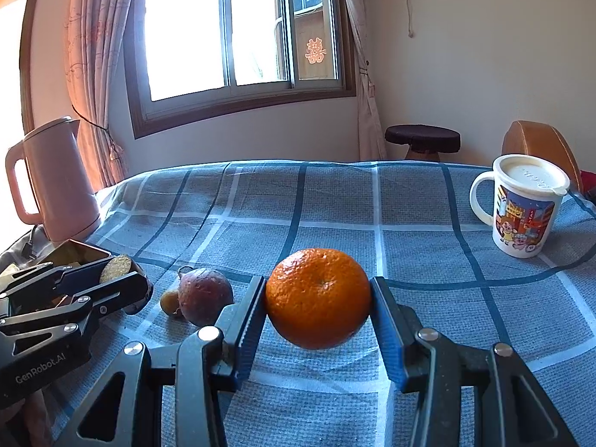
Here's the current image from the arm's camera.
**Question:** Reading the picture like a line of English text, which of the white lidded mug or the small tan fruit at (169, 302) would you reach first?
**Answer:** the small tan fruit

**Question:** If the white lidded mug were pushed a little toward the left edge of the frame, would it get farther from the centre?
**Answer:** no

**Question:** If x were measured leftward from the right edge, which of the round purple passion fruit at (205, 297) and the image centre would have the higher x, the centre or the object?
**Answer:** the object

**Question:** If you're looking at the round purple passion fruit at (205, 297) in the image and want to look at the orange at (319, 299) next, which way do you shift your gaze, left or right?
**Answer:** right

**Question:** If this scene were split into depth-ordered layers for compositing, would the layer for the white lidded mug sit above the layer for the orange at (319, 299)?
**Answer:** no

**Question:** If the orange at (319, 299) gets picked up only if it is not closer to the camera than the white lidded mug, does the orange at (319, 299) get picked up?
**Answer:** no

